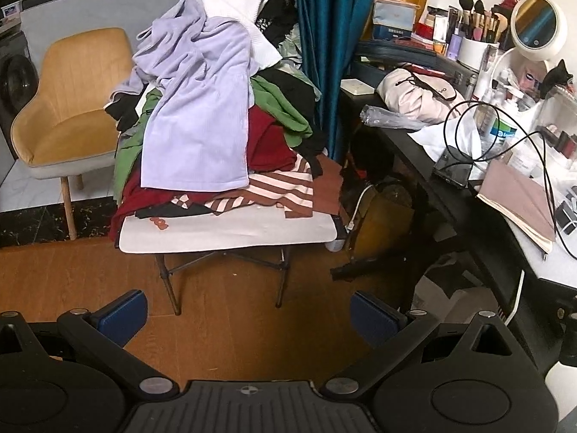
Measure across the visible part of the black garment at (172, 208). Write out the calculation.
Physical size ≈ 18.2 cm
Edge pixels: (136, 210), (209, 208)
Size in the image = √((209 − 136)² + (210 − 208)²) = 73 px
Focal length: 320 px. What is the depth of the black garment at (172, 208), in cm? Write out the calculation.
Distance = focal length × physical size ÷ size in the image = 320 × 18.2 ÷ 73 = 79.8 cm
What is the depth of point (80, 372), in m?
0.058
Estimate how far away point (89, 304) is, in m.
1.107
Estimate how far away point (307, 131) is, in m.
0.825
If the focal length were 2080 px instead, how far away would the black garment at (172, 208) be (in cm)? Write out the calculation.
Distance = focal length × physical size ÷ size in the image = 2080 × 18.2 ÷ 73 = 518.6 cm
